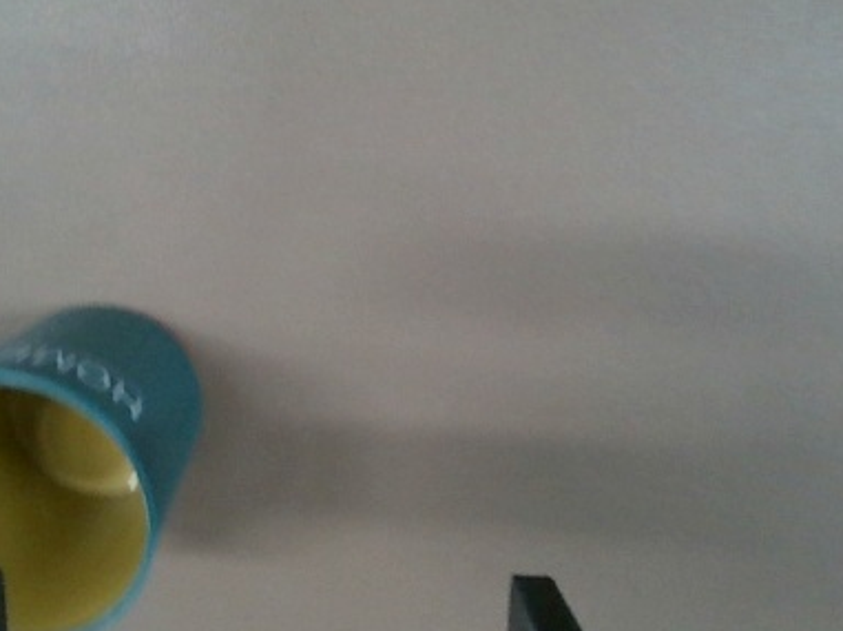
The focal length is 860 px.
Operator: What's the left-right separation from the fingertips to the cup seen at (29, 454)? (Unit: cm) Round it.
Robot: 10 to the left
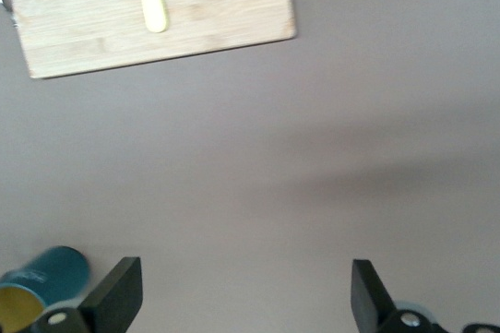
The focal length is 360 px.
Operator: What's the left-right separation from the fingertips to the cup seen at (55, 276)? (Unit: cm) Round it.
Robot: 26 to the left
